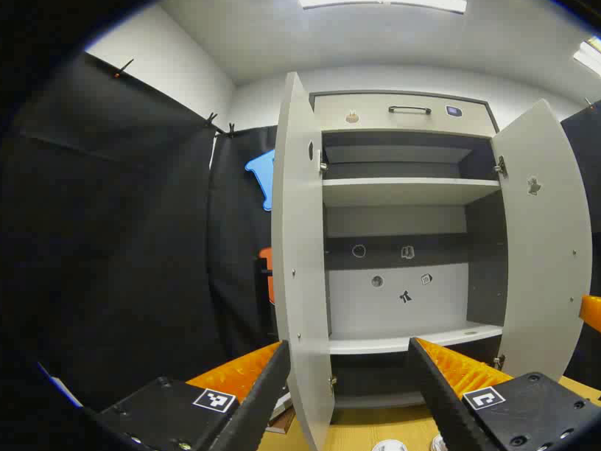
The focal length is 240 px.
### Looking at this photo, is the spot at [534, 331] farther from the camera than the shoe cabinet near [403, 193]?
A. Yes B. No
B.

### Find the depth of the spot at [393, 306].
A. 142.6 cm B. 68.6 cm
B.

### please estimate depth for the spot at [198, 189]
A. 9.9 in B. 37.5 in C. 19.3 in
B.

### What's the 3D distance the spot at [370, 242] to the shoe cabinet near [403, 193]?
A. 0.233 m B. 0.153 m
A.

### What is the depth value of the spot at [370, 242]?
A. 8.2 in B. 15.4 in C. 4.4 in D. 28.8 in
D.

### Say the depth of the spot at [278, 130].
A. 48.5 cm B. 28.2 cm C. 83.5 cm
B.

